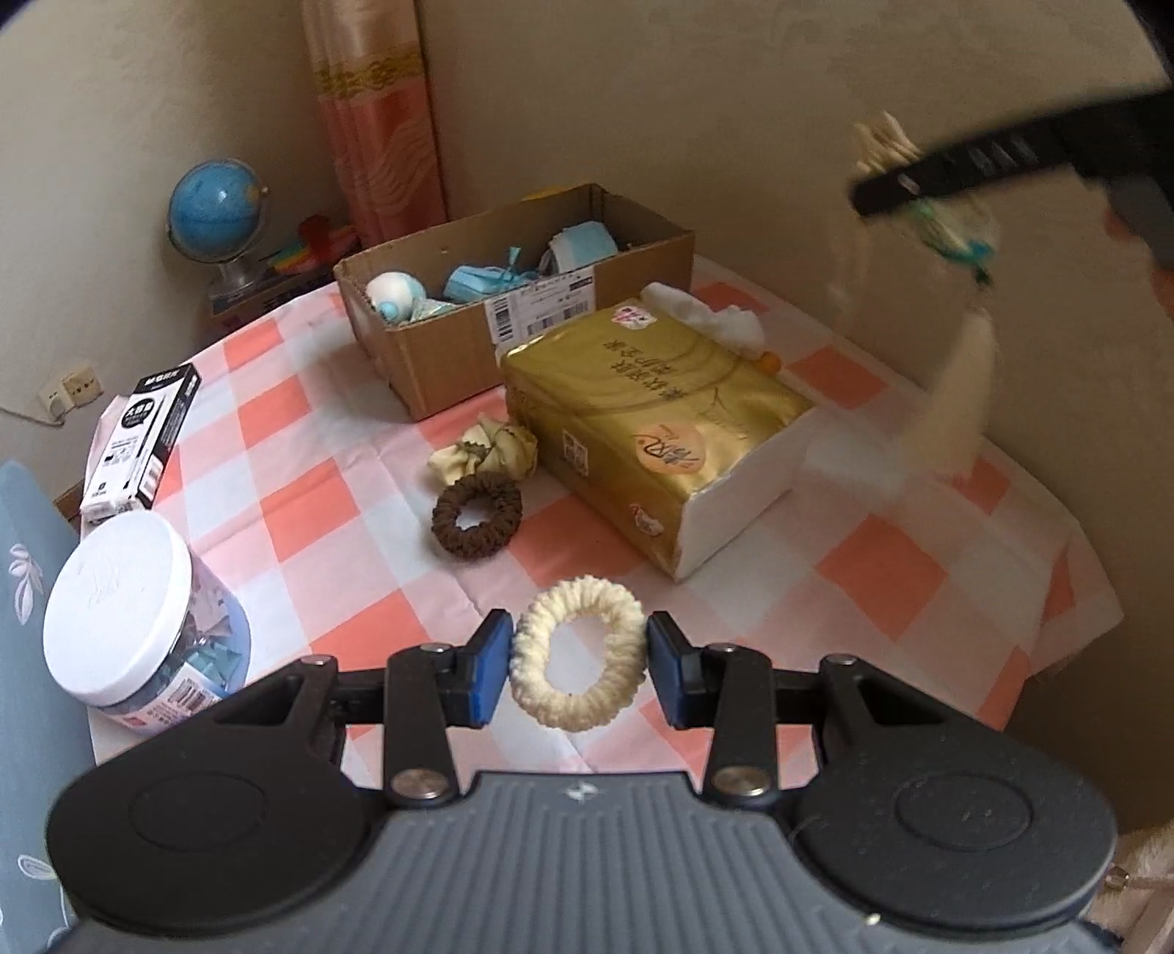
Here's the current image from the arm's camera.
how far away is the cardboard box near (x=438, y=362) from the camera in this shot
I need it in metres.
0.303 metres
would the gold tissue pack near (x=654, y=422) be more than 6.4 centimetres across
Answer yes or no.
yes
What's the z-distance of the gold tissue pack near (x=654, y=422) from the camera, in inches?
9.2 inches
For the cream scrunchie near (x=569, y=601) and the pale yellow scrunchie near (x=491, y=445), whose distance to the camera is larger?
the pale yellow scrunchie
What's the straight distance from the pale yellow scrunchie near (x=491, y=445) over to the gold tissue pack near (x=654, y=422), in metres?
0.094 metres
